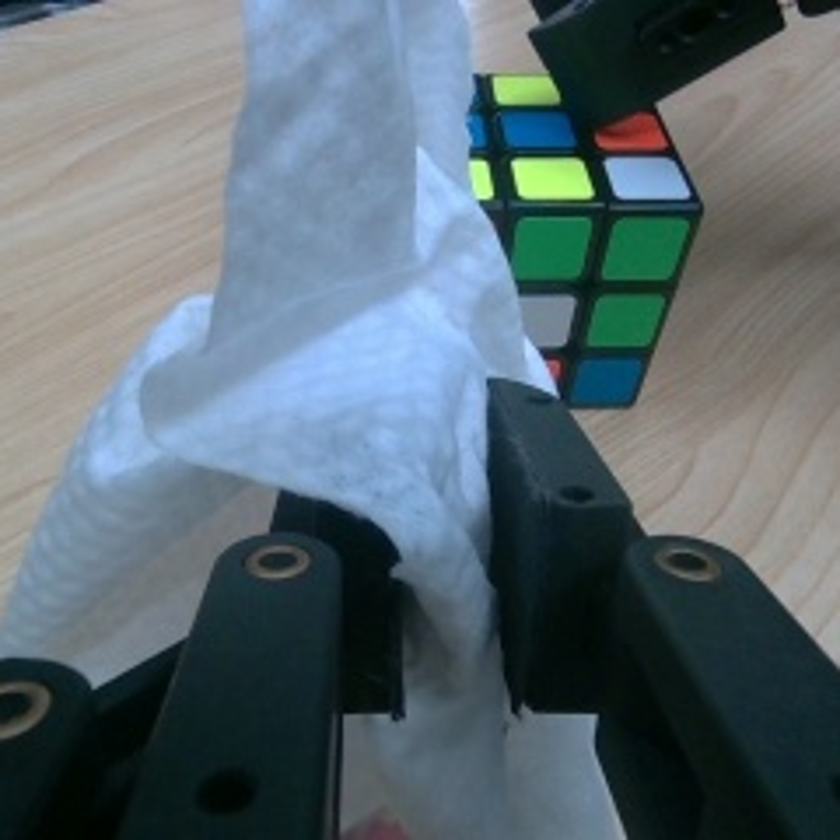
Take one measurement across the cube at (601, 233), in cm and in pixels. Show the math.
Physical span: about 6.9 cm
Edges: (543, 75), (650, 364)
Span in the image = sqrt((650 - 543)^2 + (364 - 75)^2) = 308 px
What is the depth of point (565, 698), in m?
0.08
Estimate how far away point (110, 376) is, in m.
0.19
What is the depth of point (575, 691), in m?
0.08
